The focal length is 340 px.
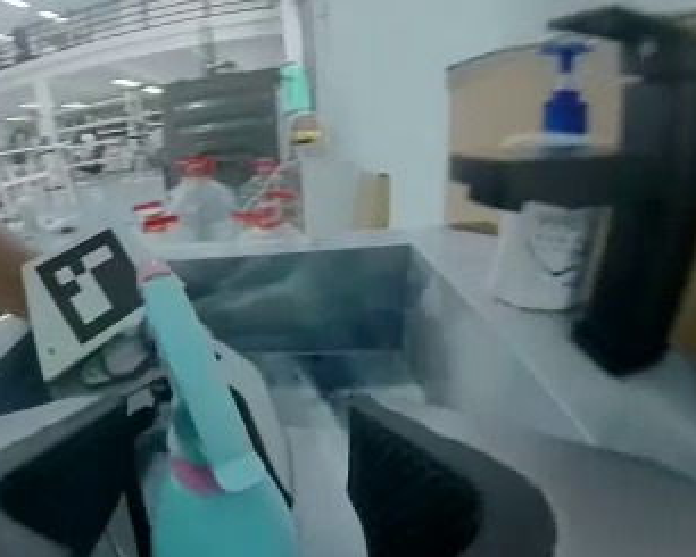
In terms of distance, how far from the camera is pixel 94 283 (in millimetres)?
155

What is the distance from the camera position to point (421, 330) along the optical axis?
35.6 centimetres

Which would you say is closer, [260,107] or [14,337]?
[14,337]

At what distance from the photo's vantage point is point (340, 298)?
0.376 metres

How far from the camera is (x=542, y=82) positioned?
327 mm

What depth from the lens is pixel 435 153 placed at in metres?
0.638

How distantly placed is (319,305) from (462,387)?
0.540 ft

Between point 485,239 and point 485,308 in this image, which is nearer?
point 485,308

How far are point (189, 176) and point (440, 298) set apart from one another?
3.312 ft

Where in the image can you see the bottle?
(221, 542)

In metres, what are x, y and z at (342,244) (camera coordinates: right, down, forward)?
(-0.005, -0.036, 0.370)

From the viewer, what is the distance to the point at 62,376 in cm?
14.6

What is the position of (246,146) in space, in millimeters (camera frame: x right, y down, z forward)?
(-358, -488, 1169)

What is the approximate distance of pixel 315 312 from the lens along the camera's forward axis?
37.7 centimetres

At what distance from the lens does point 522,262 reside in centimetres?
23.3

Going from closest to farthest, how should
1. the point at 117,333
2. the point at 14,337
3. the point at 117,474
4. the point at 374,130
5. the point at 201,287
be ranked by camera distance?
the point at 117,474
the point at 117,333
the point at 14,337
the point at 201,287
the point at 374,130

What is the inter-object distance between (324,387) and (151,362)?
204 mm

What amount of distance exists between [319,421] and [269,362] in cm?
9.5
